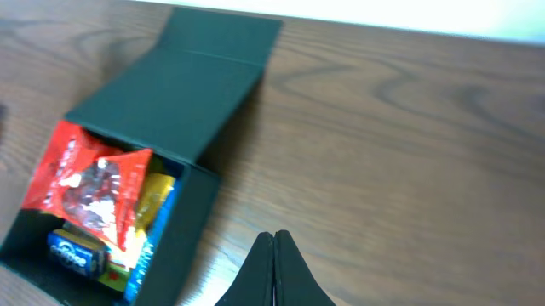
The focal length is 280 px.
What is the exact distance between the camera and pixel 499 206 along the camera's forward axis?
0.917ft

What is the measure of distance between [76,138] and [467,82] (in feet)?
1.56

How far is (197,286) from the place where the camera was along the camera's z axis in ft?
1.09

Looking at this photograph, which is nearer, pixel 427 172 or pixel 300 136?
pixel 427 172

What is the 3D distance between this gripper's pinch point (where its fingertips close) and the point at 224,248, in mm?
263

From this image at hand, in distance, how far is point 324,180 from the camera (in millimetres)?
329

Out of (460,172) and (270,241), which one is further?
(460,172)

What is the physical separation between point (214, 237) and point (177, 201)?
3.38 inches

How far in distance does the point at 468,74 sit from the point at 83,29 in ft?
2.04

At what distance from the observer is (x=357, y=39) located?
1.203ft

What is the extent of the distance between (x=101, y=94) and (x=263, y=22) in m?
0.25

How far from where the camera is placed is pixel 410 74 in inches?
13.26

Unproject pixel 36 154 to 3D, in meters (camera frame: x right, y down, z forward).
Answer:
(-0.387, 0.004, 0.453)

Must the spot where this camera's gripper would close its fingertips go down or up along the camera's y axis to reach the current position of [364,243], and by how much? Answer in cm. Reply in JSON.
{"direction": "down", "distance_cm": 6.6}

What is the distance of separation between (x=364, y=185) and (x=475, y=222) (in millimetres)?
114

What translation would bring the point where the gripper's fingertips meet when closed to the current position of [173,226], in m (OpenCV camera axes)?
(-0.101, 0.044, 0.194)

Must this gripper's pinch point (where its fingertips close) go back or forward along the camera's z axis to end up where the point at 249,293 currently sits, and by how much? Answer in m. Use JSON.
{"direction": "back", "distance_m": 0.038}

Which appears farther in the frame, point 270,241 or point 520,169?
point 520,169

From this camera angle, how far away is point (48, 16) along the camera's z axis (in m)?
0.54

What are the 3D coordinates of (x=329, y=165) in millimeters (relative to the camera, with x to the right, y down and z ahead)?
(71, 16, 333)

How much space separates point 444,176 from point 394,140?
64 mm

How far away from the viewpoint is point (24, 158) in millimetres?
457

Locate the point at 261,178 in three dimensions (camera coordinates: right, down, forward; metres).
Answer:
(-0.011, 0.034, 0.349)

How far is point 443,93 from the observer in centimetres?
32.2

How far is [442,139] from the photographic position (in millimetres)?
309
